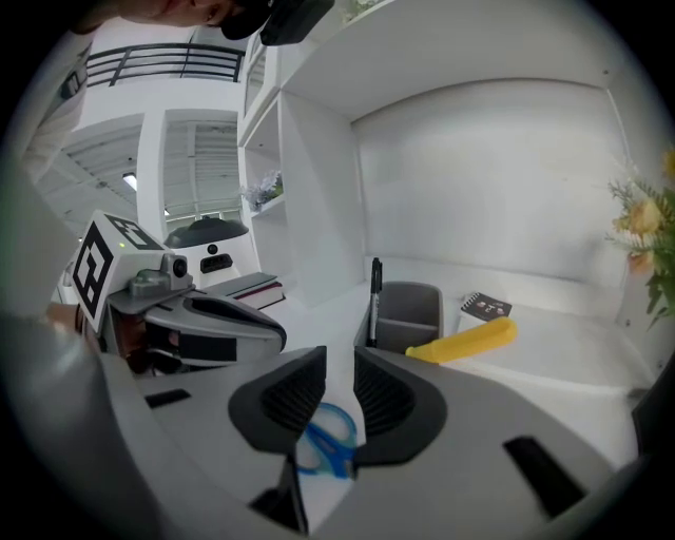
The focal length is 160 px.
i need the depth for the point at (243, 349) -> 96 millimeters
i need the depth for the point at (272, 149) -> 465 millimeters
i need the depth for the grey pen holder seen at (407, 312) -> 230 millimeters
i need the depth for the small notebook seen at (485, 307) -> 234 millimeters
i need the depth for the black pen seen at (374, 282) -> 202 millimeters
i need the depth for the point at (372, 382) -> 81 millimeters
